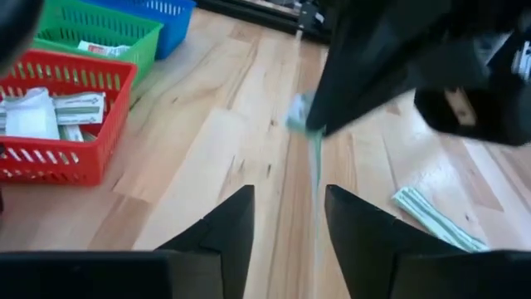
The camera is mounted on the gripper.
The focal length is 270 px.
In the wrist camera image, which vertical direction is the red plastic bin at pixel x=39, y=161 from the green bin at pixel x=76, y=21? Reply with down or up.

Down

Thinking about the red plastic bin at pixel x=39, y=161, would the green bin at pixel x=76, y=21 need to go farther away from the camera or closer to the camera to end up in the same spot?

Closer

With the wrist camera held in place, toward which side should the green bin at pixel x=76, y=21 be moved to centre it horizontally in the image?

Right

Which lateral side of the fingertips, as seen in the photo, is the red plastic bin at pixel x=39, y=161 on?

Left

